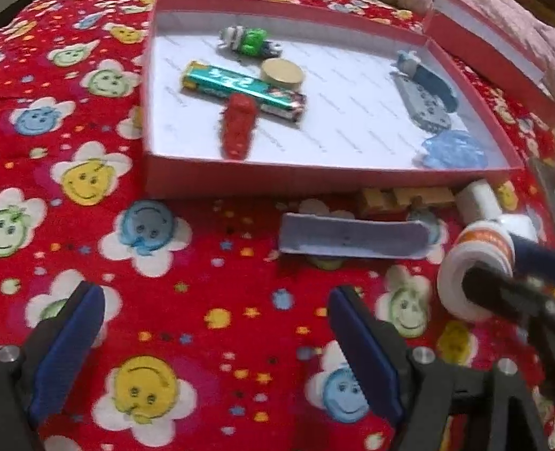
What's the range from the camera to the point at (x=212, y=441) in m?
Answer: 0.109m
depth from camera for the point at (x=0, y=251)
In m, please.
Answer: 0.111m
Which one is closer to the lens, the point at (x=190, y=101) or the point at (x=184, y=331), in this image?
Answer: the point at (x=184, y=331)
